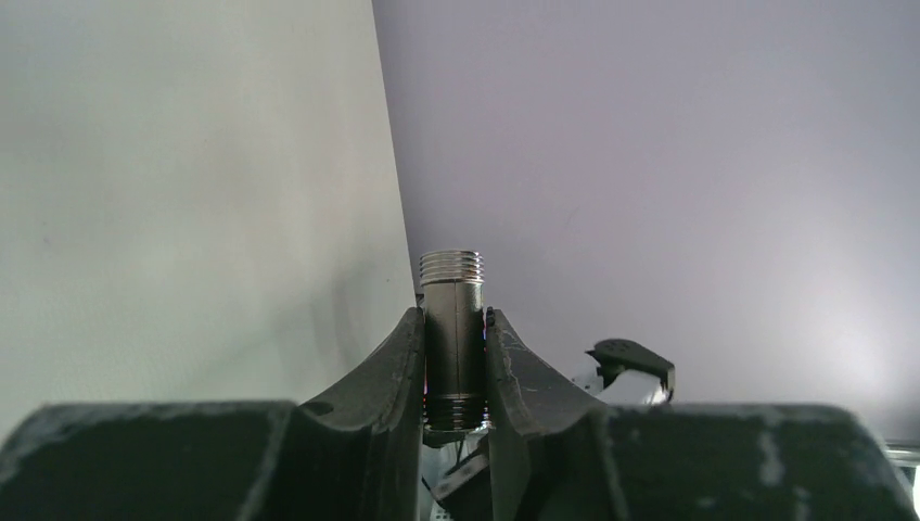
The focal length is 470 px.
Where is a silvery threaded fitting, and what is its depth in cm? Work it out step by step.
Pixel: (451, 266)
Opposite edges: (451, 250), (456, 429)
Apparent size = √((456 − 451)² + (429 − 250)²) = 179 px
True size ≈ 4.8 cm
Depth = focal length × true size ÷ apparent size = 470 × 4.8 ÷ 179 = 12.6 cm
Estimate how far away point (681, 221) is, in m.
0.78
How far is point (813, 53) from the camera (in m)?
0.68
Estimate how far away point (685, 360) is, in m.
0.84
